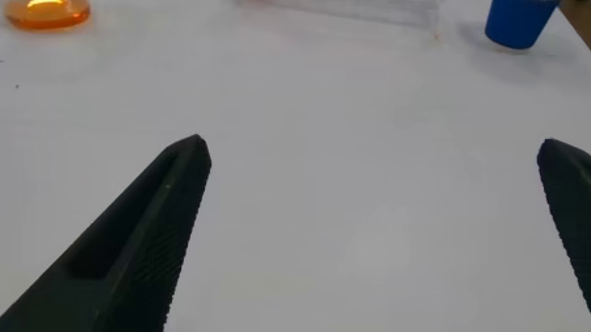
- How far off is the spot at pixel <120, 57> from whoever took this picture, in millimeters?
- Maybe 416mm.
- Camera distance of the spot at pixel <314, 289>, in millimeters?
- That's 249mm.
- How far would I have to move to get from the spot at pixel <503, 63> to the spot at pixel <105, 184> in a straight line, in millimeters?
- The distance is about 408mm.
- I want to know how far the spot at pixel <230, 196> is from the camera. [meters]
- Maybe 0.298m.
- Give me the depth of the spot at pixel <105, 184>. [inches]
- 11.9in or so.
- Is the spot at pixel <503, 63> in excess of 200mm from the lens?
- yep
